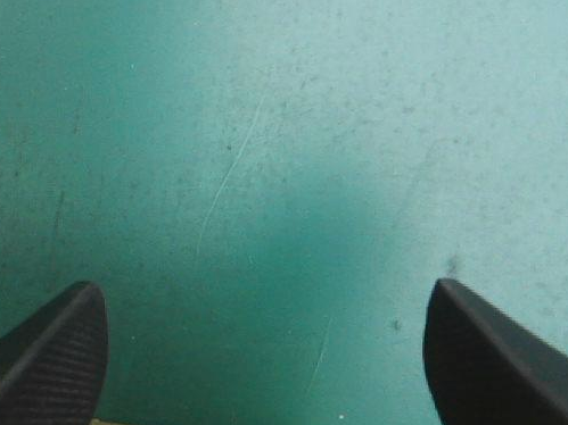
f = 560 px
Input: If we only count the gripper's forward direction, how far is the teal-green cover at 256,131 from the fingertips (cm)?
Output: 16.1
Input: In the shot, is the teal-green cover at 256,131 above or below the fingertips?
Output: above
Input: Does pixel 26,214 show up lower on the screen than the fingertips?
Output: no
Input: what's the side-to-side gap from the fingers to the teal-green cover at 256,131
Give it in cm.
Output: left: 0.1
